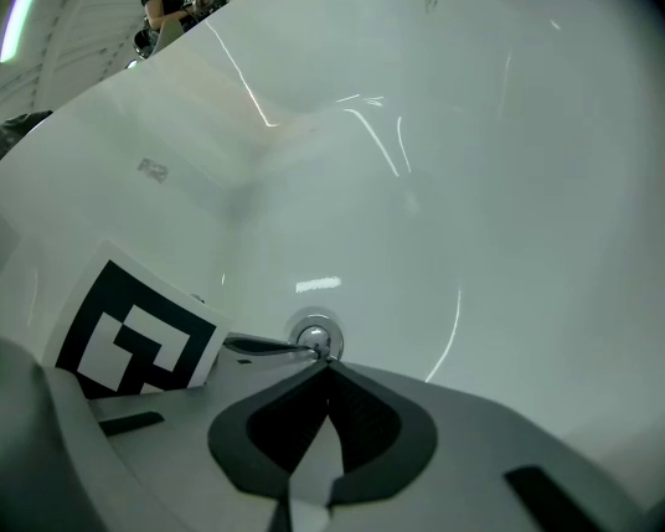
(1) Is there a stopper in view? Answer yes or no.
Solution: yes
